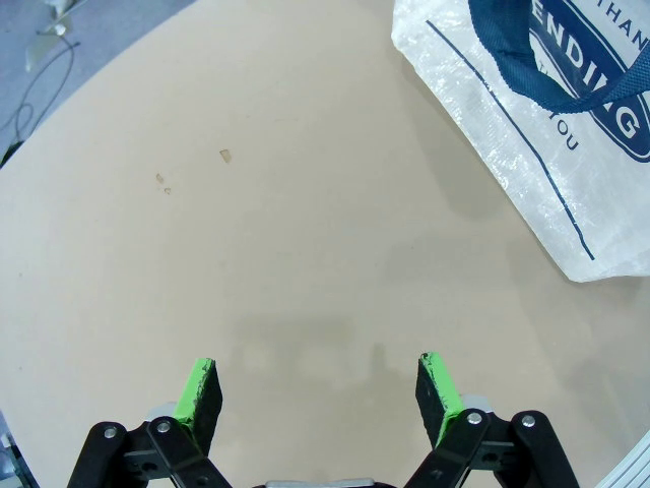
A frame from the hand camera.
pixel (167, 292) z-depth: 281 millimeters
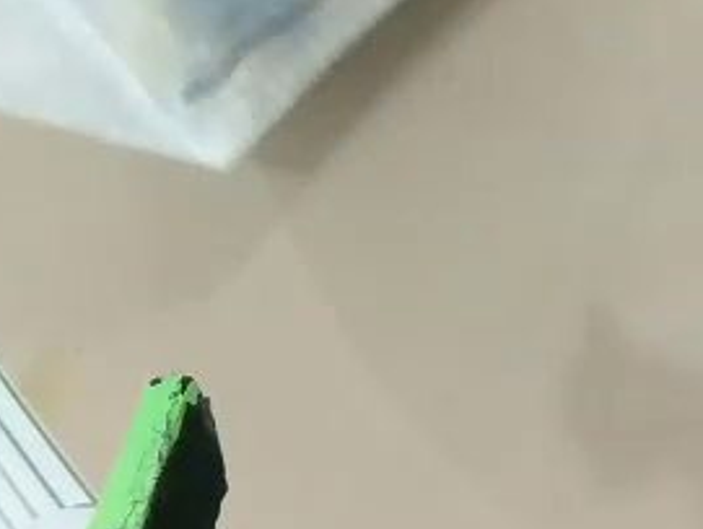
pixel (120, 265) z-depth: 463 millimeters
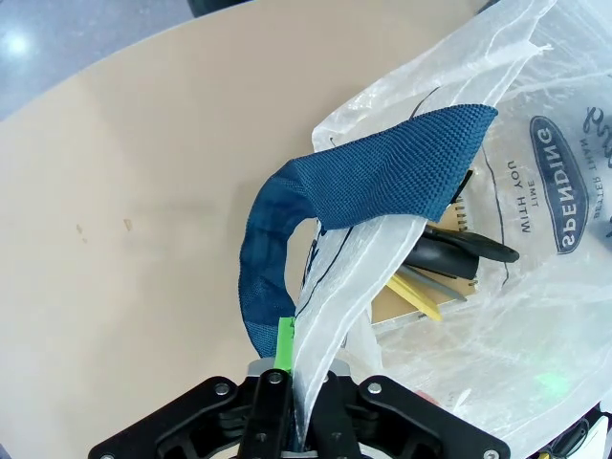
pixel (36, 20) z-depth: 866 millimeters
